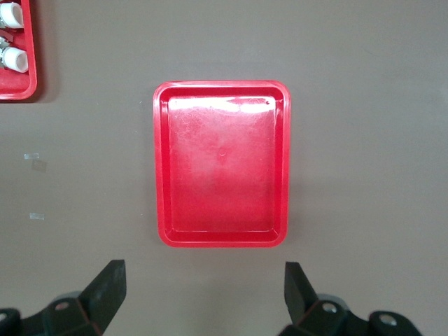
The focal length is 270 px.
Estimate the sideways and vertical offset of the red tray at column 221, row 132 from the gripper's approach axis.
0.6 cm right, then 8.8 cm up
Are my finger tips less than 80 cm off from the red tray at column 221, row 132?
Yep
